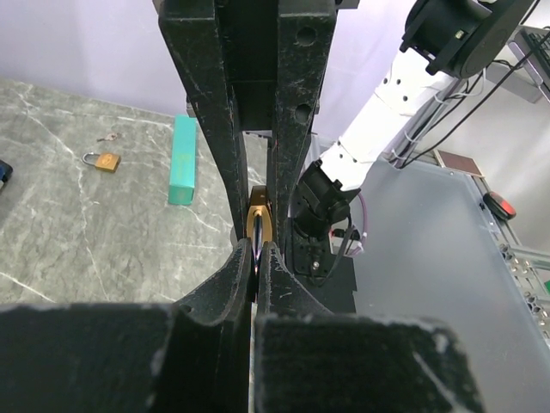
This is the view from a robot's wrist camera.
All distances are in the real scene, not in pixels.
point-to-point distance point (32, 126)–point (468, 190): 97.4 centimeters
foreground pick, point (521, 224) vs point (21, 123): point (21, 123)
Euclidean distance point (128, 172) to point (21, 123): 21.1 centimeters
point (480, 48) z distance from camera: 34.9 centimeters
